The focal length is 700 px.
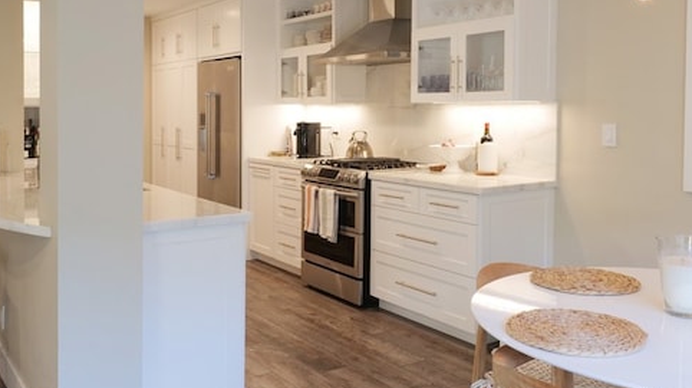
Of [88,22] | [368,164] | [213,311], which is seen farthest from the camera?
[368,164]

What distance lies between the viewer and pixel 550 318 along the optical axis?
1.86 metres

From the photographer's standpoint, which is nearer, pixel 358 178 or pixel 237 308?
pixel 237 308

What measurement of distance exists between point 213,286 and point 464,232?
5.39 ft

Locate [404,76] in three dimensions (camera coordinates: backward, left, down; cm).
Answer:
(-529, -44, -89)

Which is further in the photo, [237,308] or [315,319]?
[315,319]

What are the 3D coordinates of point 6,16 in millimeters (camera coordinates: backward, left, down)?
(-4320, 2169, -1133)

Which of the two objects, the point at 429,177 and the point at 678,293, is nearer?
the point at 678,293

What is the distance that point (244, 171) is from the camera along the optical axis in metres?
6.05

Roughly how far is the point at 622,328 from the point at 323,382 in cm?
194

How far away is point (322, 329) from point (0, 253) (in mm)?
1891

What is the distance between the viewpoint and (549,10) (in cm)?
405

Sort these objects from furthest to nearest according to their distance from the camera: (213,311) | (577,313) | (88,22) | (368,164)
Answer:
1. (368,164)
2. (213,311)
3. (88,22)
4. (577,313)

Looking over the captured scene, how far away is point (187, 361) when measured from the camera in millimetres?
2798

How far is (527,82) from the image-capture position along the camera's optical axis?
13.1ft

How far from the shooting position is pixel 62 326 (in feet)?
7.98

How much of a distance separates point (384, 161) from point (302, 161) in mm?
777

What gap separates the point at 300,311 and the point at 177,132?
3153 mm

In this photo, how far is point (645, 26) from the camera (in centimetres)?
362

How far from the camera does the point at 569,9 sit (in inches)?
158

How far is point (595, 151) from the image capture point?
394 cm

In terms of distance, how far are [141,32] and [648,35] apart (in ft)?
8.35

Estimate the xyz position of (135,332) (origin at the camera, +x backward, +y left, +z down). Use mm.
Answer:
(-2594, 794, 523)
